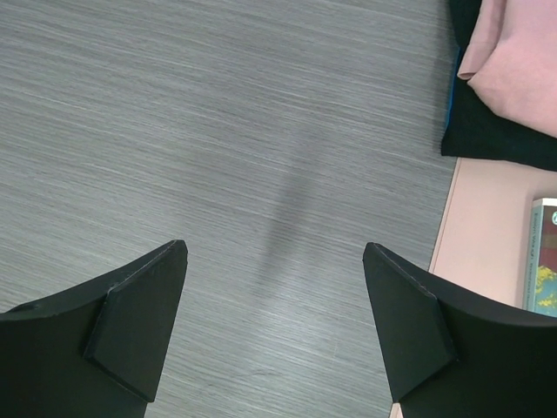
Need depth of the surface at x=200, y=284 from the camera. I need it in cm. About 32 cm
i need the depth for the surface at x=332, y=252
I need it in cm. About 31 cm
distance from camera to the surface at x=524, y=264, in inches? About 12 in
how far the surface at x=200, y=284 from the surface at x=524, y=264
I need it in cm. About 29 cm
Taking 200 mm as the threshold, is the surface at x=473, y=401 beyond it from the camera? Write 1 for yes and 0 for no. 0
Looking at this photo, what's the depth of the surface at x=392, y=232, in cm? About 31 cm
